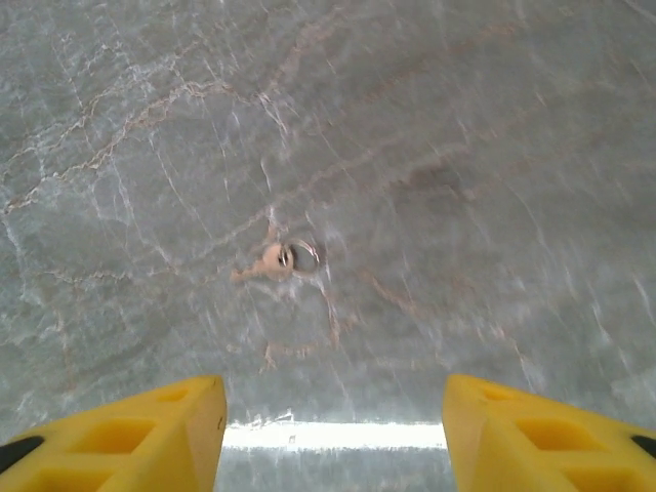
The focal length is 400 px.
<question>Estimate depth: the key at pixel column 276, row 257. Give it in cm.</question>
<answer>Around 16.2 cm.</answer>
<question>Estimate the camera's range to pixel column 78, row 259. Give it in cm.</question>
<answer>Around 18.6 cm.</answer>
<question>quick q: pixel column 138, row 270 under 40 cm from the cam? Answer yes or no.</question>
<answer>yes</answer>
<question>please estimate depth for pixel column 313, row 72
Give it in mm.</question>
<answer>I'd estimate 150 mm.</answer>
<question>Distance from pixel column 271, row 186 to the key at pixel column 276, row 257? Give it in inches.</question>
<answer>Just about 1.1 in.</answer>
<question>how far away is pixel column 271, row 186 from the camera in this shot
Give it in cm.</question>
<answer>Somewhere near 15.9 cm.</answer>
